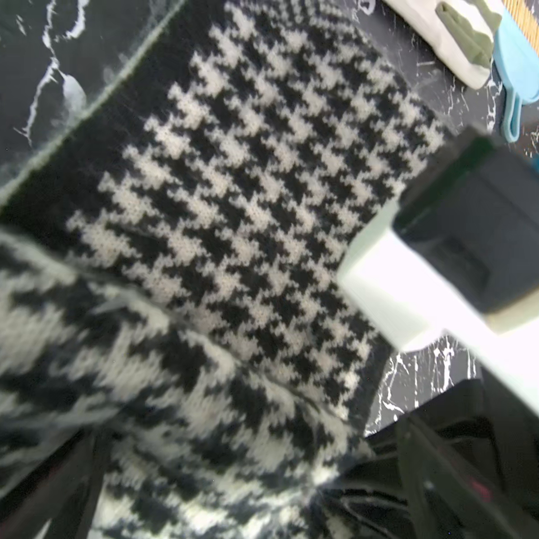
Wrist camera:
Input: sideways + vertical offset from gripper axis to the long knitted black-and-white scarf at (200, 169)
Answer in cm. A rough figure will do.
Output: 3cm left / 6cm up.
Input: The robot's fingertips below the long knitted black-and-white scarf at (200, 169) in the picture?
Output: Yes.
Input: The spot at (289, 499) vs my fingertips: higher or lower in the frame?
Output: Lower.
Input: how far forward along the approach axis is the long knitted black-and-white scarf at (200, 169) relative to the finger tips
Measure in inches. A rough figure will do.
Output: Approx. 4in.
